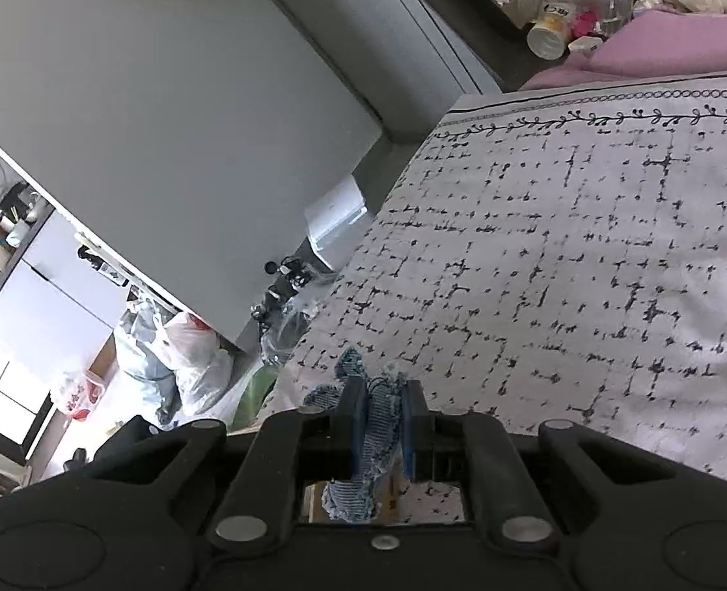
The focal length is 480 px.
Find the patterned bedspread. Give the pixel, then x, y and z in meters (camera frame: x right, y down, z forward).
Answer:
(665, 260), at (0.233, -0.025, 0.324)

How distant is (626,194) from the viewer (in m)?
0.38

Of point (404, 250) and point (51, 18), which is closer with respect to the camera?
point (404, 250)

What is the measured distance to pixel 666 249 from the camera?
32.8cm

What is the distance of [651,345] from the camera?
0.30 meters

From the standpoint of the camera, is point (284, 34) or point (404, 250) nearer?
point (404, 250)

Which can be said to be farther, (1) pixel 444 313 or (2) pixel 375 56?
(2) pixel 375 56

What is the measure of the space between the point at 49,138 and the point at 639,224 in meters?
1.33

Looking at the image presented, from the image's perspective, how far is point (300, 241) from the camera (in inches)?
62.08

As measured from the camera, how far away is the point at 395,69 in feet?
4.56

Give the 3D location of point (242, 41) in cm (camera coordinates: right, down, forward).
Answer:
(-38.6, -78.4, 133.4)

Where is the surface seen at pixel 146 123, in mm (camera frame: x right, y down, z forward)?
(-620, -476, 1217)

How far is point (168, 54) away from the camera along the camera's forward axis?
120.8 centimetres

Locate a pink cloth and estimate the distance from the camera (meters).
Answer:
(691, 45), 0.406 meters

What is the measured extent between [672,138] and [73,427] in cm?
277.4

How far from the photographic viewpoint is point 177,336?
140.7 cm

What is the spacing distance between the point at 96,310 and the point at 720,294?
8.529 feet

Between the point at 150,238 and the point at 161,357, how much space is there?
38.2 centimetres

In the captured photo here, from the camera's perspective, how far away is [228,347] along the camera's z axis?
1.54 m
